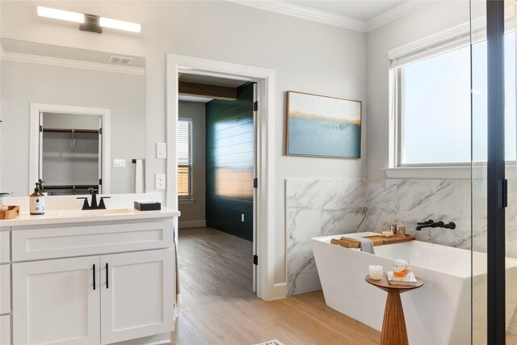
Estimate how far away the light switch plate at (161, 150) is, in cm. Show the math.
Endpoints: (161, 142), (161, 158)
Physical size ≈ 13.1 cm
Size in pixels = 158 − 142 = 16 px
Focal length ≈ 360 px
Depth = focal length × physical size / size in pixels = 360 × 13.1 / 16 = 294.8 cm
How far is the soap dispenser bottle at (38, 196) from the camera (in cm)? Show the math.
Endpoints: (37, 182), (37, 215)
Physical size ≈ 21.2 cm
Size in pixels = 215 − 182 = 33 px
Depth = focal length × physical size / size in pixels = 360 × 21.2 / 33 = 231.3 cm
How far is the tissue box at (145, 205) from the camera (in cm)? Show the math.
Endpoints: (134, 206), (161, 206)
Physical size ≈ 18.9 cm
Size in pixels = 161 − 134 = 27 px
Depth = focal length × physical size / size in pixels = 360 × 18.9 / 27 = 252.0 cm
